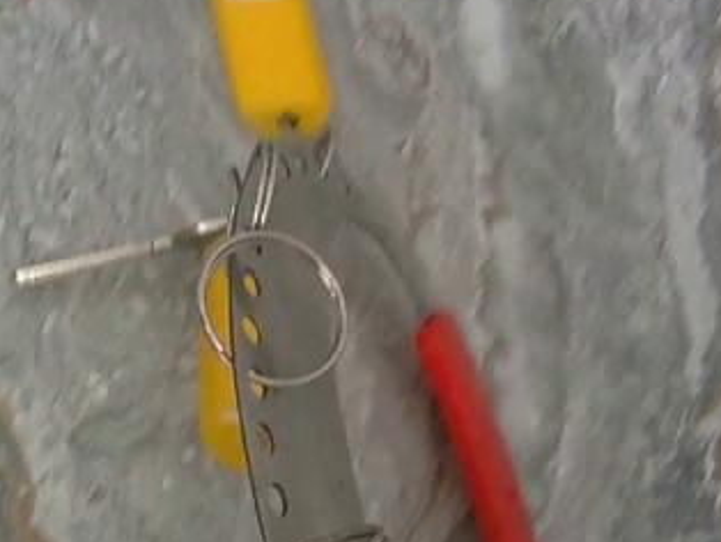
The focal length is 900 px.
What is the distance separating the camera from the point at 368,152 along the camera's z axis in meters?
0.21

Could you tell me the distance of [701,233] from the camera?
229 millimetres

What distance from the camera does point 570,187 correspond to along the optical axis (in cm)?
22.2

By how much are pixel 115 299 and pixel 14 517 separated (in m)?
0.05

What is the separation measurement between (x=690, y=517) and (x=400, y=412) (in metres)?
0.07

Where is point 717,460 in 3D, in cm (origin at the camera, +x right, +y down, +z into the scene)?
(8.4, 4.5, 21.0)

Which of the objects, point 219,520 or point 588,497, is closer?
point 219,520

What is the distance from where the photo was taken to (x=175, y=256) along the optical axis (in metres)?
0.19

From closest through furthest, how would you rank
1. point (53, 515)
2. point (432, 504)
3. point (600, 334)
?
point (53, 515) → point (432, 504) → point (600, 334)

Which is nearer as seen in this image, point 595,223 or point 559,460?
point 559,460

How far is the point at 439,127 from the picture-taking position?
0.22 m

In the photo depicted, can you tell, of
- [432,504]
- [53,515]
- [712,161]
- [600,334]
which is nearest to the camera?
[53,515]

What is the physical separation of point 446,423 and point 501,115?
0.08m

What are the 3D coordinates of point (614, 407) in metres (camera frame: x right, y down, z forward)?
(0.058, 0.032, 0.206)

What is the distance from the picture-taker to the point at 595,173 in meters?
0.23

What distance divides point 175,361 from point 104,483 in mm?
28

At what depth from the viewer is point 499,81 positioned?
225 mm

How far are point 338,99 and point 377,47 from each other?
0.73 inches

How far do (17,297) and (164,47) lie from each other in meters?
0.07

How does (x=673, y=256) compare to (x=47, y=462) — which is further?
(x=673, y=256)

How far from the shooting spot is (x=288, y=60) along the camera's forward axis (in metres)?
0.20

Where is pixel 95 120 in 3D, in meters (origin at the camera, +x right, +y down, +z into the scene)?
(-0.056, -0.032, 0.190)

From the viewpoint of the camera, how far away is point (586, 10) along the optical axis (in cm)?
24.1
